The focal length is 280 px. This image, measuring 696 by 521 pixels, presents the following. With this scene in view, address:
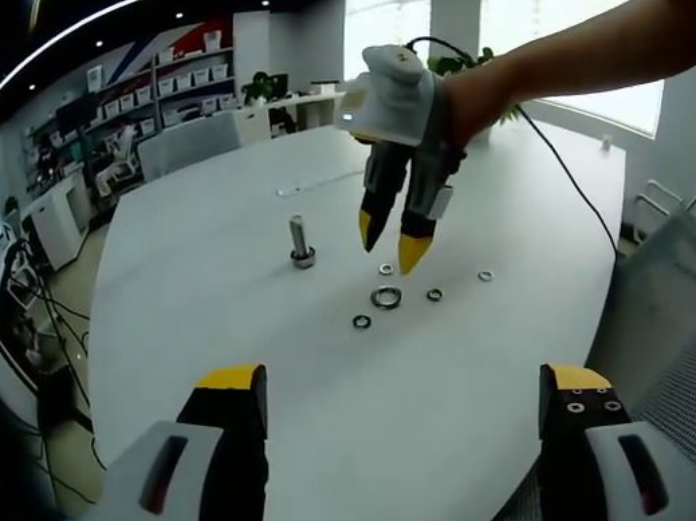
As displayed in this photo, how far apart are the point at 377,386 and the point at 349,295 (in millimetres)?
121

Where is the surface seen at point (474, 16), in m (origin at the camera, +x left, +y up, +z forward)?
(-1.179, 2.558, 1.910)

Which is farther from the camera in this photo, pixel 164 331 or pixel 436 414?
pixel 164 331

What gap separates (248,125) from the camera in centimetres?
246.3

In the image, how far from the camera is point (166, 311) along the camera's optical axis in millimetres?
323

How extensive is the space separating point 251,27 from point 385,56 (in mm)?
5716

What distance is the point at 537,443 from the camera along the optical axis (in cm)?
15.6

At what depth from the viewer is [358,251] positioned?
39.5 cm

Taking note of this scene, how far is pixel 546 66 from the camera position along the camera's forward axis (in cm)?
16.2

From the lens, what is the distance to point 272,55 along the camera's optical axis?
4212mm

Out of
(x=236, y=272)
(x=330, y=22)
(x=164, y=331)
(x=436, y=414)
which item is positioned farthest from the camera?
(x=330, y=22)

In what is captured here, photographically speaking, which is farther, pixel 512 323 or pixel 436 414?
pixel 512 323

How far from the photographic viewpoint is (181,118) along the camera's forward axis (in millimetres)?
3589

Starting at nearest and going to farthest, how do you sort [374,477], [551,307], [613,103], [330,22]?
[374,477] < [551,307] < [613,103] < [330,22]

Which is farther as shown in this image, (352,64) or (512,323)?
(352,64)

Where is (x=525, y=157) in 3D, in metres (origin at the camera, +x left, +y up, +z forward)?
(-0.560, 0.334, 0.738)

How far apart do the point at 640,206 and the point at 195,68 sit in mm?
5945

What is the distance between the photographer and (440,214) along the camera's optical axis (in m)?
0.237

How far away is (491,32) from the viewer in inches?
73.20

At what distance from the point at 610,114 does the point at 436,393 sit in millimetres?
2640

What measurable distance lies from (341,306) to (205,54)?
5.439m

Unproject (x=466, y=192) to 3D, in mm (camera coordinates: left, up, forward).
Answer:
(-238, 140, 529)

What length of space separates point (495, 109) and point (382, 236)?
25.4 cm
